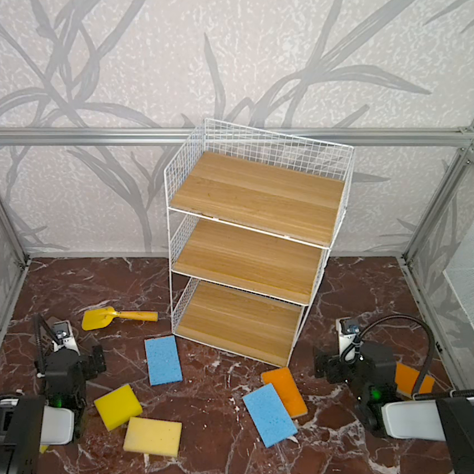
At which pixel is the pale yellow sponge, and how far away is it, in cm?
(147, 436), 87.6 cm
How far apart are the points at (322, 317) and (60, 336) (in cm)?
67.4
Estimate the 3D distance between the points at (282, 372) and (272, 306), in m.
0.20
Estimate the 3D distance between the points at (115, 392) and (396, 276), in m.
0.86
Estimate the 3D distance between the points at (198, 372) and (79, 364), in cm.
32.6
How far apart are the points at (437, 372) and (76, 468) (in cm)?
86.3
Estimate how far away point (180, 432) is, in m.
0.89
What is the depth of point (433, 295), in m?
1.19
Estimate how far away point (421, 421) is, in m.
0.60
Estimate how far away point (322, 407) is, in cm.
93.1
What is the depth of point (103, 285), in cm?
116.8
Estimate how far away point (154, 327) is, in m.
1.08
